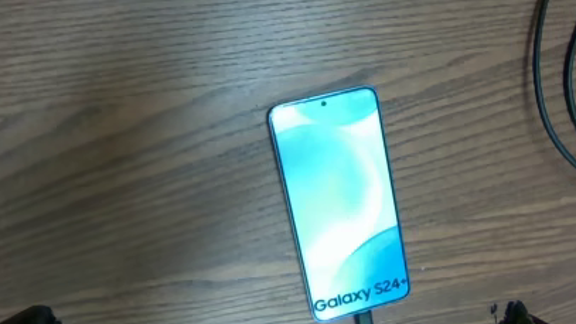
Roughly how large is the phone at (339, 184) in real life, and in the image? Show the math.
Actual span ~ 15.6 cm
Edge pixels: (320, 96), (367, 309)
Apparent span = sqrt((367 - 320)**2 + (309 - 96)**2) = 218 px
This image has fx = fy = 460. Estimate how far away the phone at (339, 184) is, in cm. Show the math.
Depth = focal length * actual span / apparent span = 460 * 15.6 / 218 = 32.9 cm
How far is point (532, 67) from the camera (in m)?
0.330
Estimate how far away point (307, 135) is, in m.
0.304
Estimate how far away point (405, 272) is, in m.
0.333
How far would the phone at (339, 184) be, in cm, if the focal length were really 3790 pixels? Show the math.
Depth = focal length * actual span / apparent span = 3790 * 15.6 / 218 = 271.2 cm
